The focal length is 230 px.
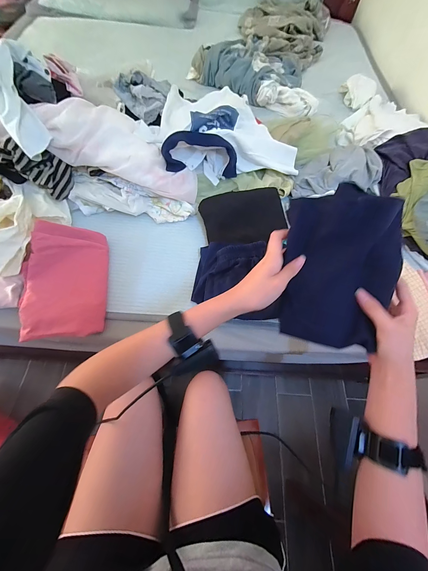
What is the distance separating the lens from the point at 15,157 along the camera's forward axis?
1.801 ft

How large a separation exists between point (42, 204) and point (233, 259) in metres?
0.509

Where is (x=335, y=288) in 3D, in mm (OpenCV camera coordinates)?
(169, 4, 324)

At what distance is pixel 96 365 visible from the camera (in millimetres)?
289

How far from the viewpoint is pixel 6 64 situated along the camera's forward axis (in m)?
0.556

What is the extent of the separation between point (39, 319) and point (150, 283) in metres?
0.233

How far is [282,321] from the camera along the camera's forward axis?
0.332 meters

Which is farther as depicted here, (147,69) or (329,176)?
(147,69)

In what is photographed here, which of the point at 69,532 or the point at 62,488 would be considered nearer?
the point at 62,488

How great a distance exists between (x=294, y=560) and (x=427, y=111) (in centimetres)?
164.4

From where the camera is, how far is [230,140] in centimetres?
63.6

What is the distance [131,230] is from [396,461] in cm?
66.2

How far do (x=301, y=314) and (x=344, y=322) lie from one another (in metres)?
0.060

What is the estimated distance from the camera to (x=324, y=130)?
0.799 meters

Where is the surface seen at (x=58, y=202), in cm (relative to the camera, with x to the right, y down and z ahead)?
(-40.6, -21.7, 60.8)

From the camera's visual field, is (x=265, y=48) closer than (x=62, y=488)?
No

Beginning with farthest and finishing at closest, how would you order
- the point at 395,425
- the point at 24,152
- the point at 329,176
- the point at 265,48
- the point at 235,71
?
the point at 265,48 > the point at 235,71 > the point at 329,176 > the point at 24,152 > the point at 395,425

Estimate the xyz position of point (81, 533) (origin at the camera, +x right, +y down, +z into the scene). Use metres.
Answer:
(-0.218, 0.406, 0.381)

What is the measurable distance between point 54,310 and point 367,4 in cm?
215.4

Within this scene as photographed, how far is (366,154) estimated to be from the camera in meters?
0.678

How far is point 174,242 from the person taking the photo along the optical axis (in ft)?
2.024

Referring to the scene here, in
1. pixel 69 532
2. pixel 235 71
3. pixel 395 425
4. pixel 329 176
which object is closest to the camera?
pixel 395 425

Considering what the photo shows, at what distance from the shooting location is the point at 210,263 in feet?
1.850
